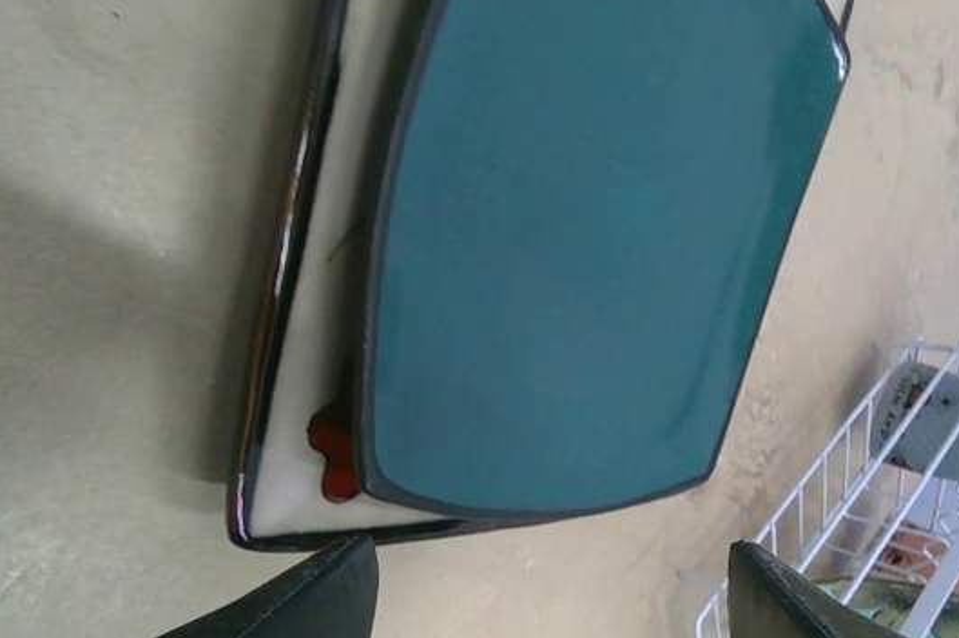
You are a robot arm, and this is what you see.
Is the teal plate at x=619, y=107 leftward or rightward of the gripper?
Right

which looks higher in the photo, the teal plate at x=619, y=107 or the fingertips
The teal plate at x=619, y=107

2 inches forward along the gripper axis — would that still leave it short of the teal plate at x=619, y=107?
Yes

